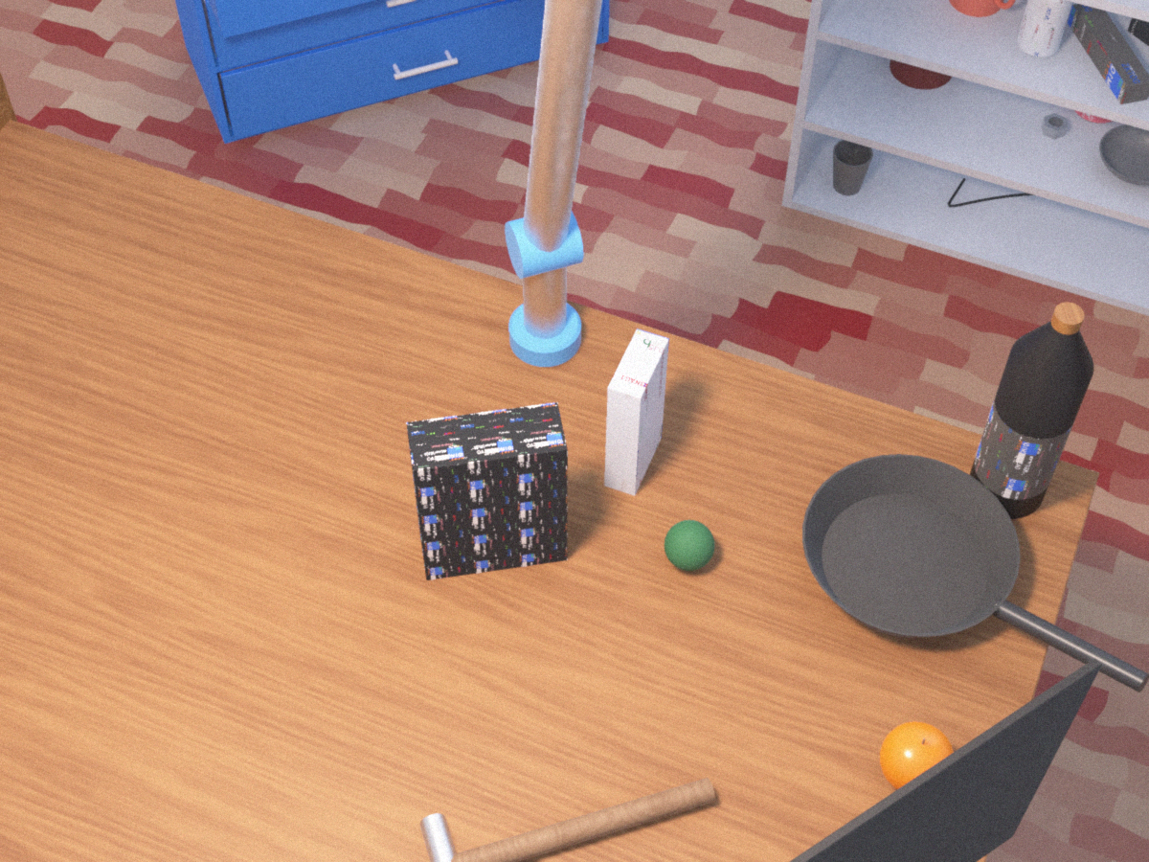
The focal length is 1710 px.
Euclidean distance the surface at <579, 337> to the pan at <926, 555>: 0.49m
the box at <490, 489> distance from viewpoint: 1.79m
d(the bottle at <1034, 412>, the box at <490, 489>): 0.58m
distance camera to the surface at <579, 337>: 2.09m
foreground pick, the bottle at <1034, 412> vs the surface at <523, 335>: the bottle at <1034, 412>
